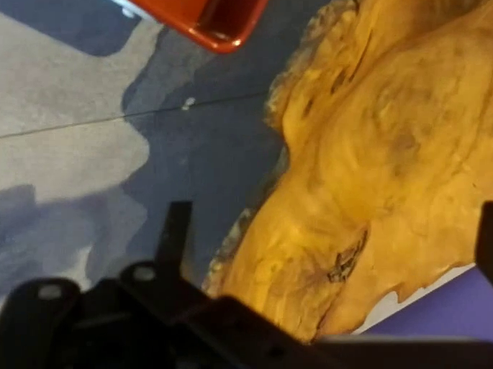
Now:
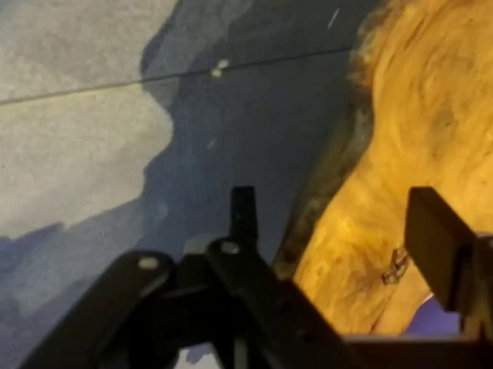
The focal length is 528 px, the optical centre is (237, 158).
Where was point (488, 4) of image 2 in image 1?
[439, 46]
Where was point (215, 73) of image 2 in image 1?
[184, 108]
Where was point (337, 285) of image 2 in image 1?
[290, 280]
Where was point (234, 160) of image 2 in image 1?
[203, 175]
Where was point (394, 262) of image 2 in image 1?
[338, 264]
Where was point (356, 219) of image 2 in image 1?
[308, 227]
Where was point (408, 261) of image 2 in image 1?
[354, 264]
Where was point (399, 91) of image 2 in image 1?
[351, 121]
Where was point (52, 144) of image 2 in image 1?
[53, 163]
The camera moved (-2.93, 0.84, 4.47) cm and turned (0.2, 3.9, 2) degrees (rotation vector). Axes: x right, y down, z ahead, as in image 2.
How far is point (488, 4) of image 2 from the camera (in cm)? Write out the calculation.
Match in image 1: (439, 46)
Lens distortion: small
Corrected for the turn = (439, 46) rotated by (-0.2, -3.9, -2) degrees = (395, 44)
Disparity in x = 395 − 488 = -93 px
Pixels from centre = 395 − 237 = 158 px
Depth = (focal length × move right − pixels from centre × move ahead) / disparity = (528 × (-2.93) − 158 × 4.47) / (-93) = (-1547.04 − 706.26) / (-93) = -2253.3 / (-93) = 24.2 cm
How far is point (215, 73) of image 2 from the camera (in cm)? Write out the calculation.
Match in image 1: (184, 108)
Lens distortion: small
Corrected for the turn = (184, 108) rotated by (-0.2, -3.9, -2) degrees = (146, 112)
Disparity in x = 146 − 215 = -69 px
Pixels from centre = 146 − 237 = -91 px
Depth = (focal length × move right − pixels from centre × move ahead) / disparity = (528 × (-2.93) − (-91) × 4.47) / (-69) = (-1547.04 − (-406.77)) / (-69) = -1140.27 / (-69) = 16.5 cm
